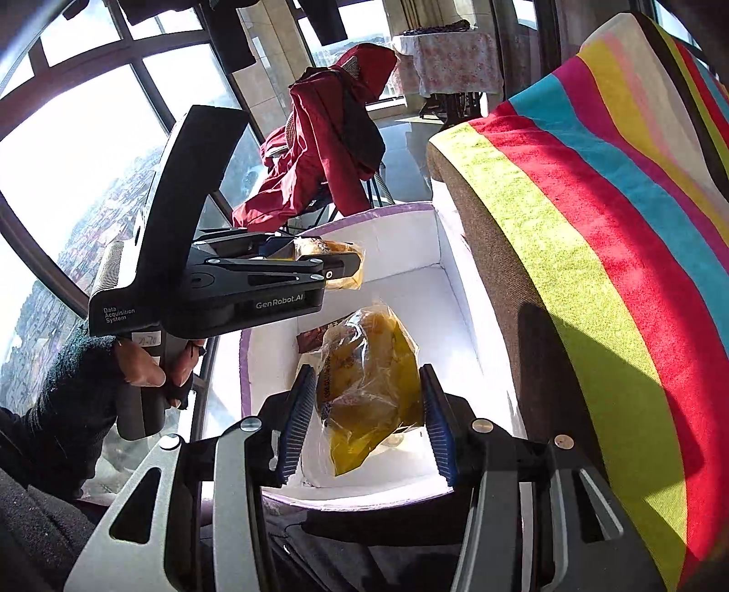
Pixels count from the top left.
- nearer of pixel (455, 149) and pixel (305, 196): pixel (455, 149)
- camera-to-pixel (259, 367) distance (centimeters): 31
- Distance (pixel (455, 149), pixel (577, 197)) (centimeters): 10
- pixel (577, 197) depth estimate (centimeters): 13
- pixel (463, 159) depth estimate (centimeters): 17
